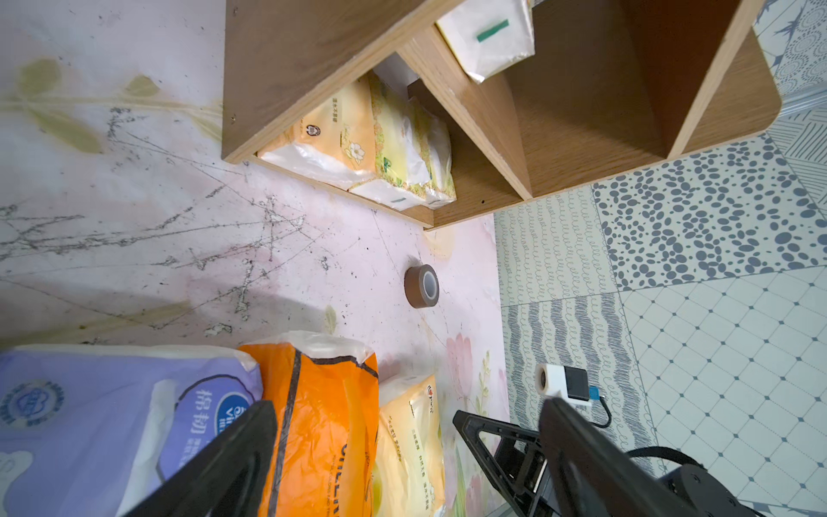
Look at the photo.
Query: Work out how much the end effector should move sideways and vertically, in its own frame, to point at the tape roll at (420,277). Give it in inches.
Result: 0.7 inches right, 4.8 inches down
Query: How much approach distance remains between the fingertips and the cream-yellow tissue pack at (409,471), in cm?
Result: 9.2 centimetres
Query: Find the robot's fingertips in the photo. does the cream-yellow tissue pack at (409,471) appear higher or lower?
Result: lower
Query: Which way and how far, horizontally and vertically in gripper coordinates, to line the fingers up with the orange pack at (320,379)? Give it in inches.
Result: 2.2 inches left, 2.3 inches down
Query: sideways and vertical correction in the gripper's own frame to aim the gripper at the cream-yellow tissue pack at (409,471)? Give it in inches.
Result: 0.1 inches right, 8.0 inches down
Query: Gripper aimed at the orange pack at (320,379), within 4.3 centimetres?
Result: no
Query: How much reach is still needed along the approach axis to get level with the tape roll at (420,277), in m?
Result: 0.279 metres
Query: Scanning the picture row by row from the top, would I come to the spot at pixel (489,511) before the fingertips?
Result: no
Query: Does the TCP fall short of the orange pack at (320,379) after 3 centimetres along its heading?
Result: yes
